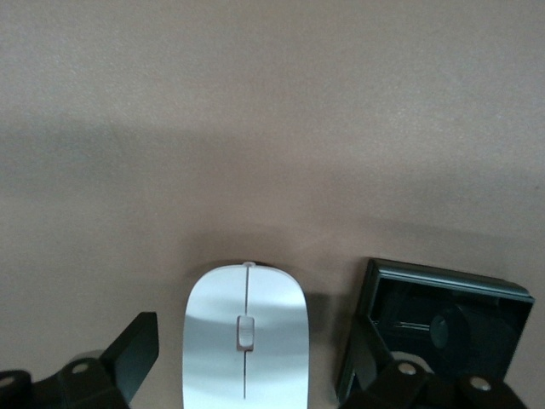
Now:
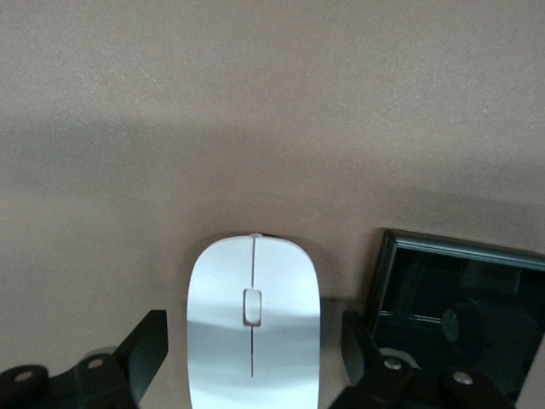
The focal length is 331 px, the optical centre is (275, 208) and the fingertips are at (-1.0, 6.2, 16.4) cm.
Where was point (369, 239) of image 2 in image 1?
[354, 266]
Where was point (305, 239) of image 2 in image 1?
[295, 267]
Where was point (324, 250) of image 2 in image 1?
[313, 277]
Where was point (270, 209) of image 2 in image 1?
[263, 238]
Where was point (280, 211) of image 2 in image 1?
[272, 241]
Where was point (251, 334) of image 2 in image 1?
[244, 357]
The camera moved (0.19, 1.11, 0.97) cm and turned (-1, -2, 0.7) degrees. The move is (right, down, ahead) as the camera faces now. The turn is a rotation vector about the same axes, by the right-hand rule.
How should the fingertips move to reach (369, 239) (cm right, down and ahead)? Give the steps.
In image 1: (354, 266)
Lens distortion: small
With the camera's turn undone = (354, 266) rotated by (1, 2, -0.7) degrees = (367, 260)
Parallax in y = 260 - 239 = 21 px
Pixels from centre = 260 - 208 = 52 px
Depth = (focal length * move down - pixels from centre * move ahead) / parallax = (331 * 1.11 - 52 * 0.97) / 21 = (367.41 - 50.44) / 21 = 316.97 / 21 = 15.1 cm
Right of the camera = (x - centre x) * depth / focal length = (369 - 275) * 15.1 / 331 = 4.3 cm
Down from the camera = (y - centre y) * depth / focal length = (239 - 208) * 15.1 / 331 = 1.4 cm
From the fingertips = (right, down, depth) - fingertips = (4.3, 1.4, 15.1) - (-1.0, 6.2, 16.4) = (5.3, -4.8, -1.3) cm
Would closing now pinch that exact spot? no
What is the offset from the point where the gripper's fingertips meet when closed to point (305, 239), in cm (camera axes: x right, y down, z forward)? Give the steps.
In image 1: (295, 267)
Lens distortion: small
With the camera's turn undone = (295, 267) rotated by (1, 2, -0.7) degrees = (307, 261)
Parallax in y = 261 - 239 = 22 px
Pixels from centre = 261 - 208 = 53 px
Depth = (focal length * move down - pixels from centre * move ahead) / parallax = (331 * 1.11 - 53 * 0.97) / 22 = (367.41 - 51.41) / 22 = 316 / 22 = 14.4 cm
Right of the camera = (x - centre x) * depth / focal length = (305 - 275) * 14.4 / 331 = 1.3 cm
Down from the camera = (y - centre y) * depth / focal length = (239 - 208) * 14.4 / 331 = 1.3 cm
From the fingertips = (right, down, depth) - fingertips = (1.3, 1.3, 14.4) - (-1.0, 6.2, 16.4) = (2.3, -4.9, -2.0) cm
Would closing now pinch that exact spot? no
